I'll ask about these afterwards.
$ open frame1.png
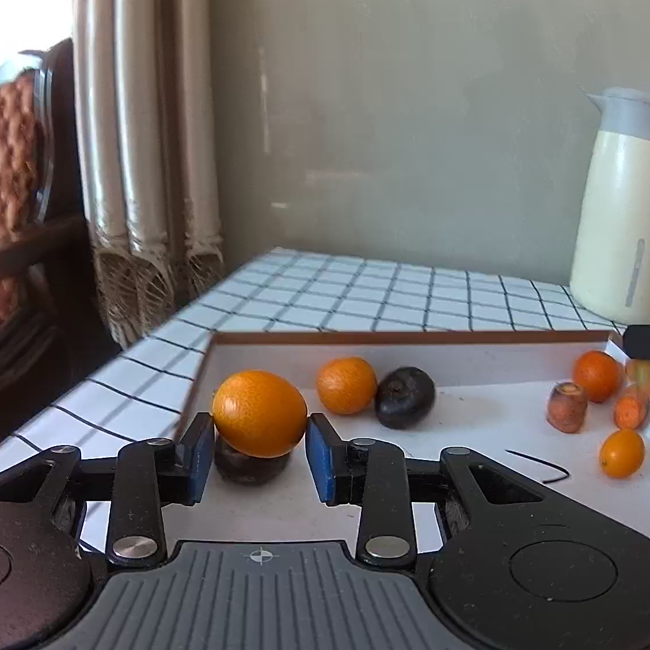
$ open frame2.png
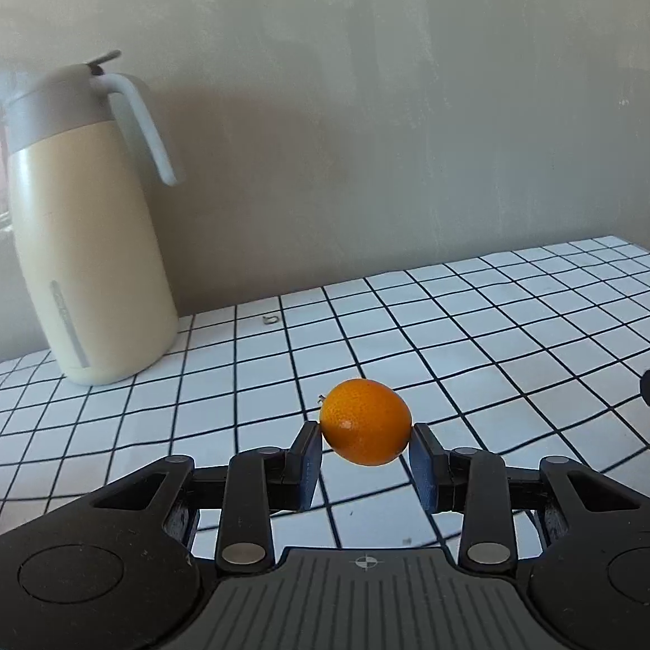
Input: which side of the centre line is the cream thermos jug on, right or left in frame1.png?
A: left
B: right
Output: B: right
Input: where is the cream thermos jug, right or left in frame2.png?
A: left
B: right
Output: A: left
